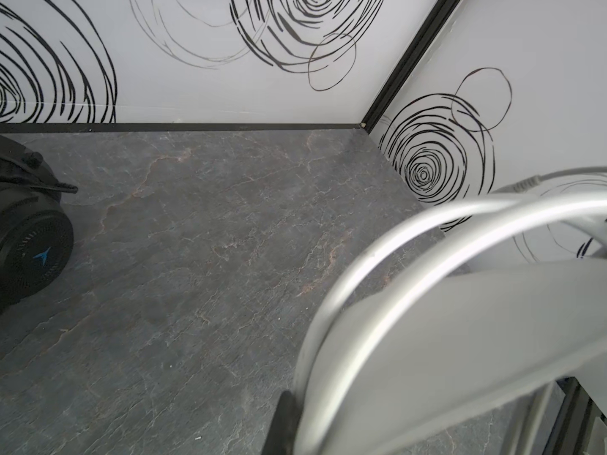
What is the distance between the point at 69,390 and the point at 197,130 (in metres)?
0.404

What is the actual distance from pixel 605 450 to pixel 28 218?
0.903 metres

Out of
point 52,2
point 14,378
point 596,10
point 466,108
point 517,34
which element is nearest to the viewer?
point 14,378

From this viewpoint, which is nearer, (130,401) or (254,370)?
(130,401)

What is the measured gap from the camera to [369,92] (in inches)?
29.56

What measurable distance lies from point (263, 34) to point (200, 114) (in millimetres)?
172

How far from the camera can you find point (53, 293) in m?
0.290

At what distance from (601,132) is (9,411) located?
0.854 metres

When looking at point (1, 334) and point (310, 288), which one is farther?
point (310, 288)

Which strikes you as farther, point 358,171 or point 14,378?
point 358,171

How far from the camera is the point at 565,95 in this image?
51.9cm

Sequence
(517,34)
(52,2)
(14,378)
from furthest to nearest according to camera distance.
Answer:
(517,34) → (52,2) → (14,378)

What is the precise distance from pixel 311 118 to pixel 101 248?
1.741 feet

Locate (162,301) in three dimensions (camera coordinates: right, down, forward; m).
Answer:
(-0.166, 0.081, 0.329)

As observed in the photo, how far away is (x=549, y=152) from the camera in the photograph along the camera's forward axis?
21.53 inches

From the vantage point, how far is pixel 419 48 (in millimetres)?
683

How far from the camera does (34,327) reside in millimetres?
268

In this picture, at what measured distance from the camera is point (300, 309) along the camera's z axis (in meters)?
0.399

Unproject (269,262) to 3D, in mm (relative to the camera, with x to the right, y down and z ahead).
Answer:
(-51, 51, 420)

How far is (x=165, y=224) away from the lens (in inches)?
15.16

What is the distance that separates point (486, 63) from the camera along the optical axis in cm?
60.2

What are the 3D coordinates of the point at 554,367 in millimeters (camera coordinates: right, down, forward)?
(52, 27, 57)

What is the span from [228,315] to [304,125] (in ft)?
1.522
